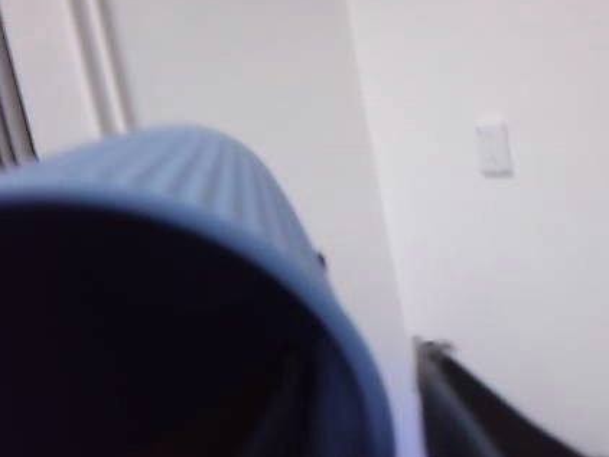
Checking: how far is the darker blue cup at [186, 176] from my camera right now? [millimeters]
116 millimetres.
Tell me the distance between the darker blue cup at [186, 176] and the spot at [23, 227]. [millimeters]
58 millimetres.
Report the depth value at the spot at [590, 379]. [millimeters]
958 millimetres.
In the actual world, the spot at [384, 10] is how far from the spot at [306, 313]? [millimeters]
1138 millimetres.
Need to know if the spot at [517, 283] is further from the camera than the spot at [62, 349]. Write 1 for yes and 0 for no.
1
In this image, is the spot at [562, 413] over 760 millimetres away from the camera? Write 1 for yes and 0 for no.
1
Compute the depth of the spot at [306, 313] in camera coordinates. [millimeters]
123 millimetres.
